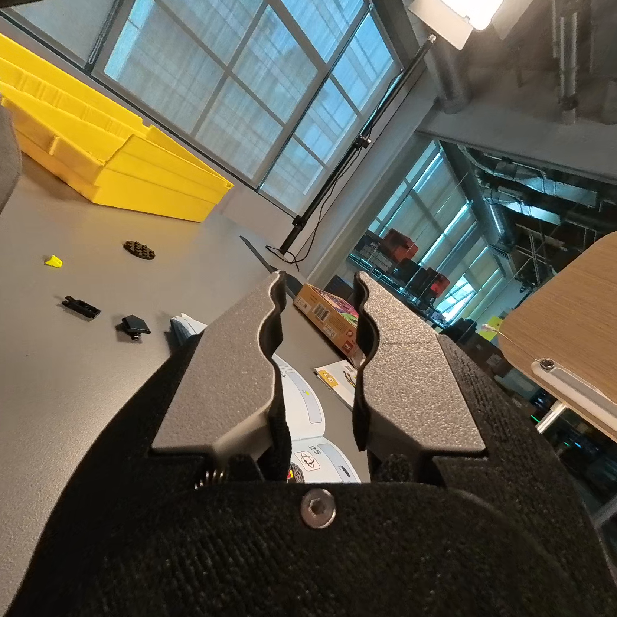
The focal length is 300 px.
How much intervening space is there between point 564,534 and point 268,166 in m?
3.503

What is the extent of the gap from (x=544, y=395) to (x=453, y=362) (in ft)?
18.438

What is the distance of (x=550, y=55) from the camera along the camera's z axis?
91.21 inches

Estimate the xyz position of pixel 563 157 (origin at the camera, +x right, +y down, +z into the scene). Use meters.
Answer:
(2.115, -1.256, 2.349)

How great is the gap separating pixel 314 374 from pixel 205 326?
14.2 centimetres

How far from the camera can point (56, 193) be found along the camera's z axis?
34.4 centimetres

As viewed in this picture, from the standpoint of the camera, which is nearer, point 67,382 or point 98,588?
point 98,588

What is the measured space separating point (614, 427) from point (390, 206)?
458.5 cm

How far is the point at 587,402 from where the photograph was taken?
26.5 cm

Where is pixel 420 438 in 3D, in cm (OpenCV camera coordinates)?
(2.4, 2.8, 6.4)

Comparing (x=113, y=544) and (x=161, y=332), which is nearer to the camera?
(x=113, y=544)

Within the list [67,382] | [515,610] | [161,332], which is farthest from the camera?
[161,332]

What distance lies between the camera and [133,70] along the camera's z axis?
223.7 cm

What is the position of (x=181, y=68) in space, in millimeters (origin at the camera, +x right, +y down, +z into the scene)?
(-1002, -1908, 2368)

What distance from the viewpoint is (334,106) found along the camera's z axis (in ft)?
10.373

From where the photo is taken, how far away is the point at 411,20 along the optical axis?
2403mm

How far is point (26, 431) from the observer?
138 mm

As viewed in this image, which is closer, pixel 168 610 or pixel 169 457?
pixel 168 610

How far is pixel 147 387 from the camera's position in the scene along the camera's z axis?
7.9 cm

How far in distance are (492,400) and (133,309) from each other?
262 millimetres

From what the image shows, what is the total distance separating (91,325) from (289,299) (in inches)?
14.58

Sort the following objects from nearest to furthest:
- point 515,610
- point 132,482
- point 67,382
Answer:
point 515,610 < point 132,482 < point 67,382

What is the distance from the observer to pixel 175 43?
7.448ft
